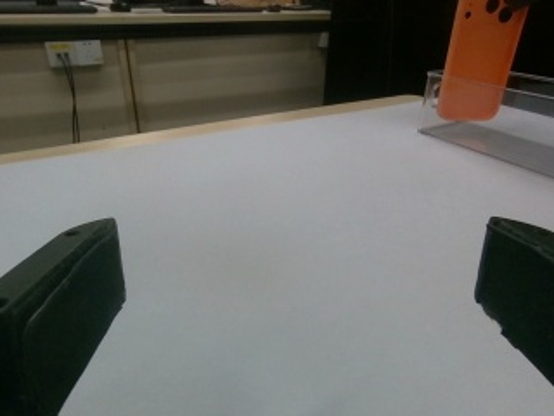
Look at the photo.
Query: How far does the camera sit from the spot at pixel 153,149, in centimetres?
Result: 39.1cm
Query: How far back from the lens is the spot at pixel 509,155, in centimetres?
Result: 40.7cm
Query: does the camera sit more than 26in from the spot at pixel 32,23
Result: Yes
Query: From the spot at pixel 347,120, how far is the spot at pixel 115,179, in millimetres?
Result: 313mm
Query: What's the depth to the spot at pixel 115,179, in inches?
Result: 13.0in
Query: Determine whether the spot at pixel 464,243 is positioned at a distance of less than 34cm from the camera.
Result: Yes
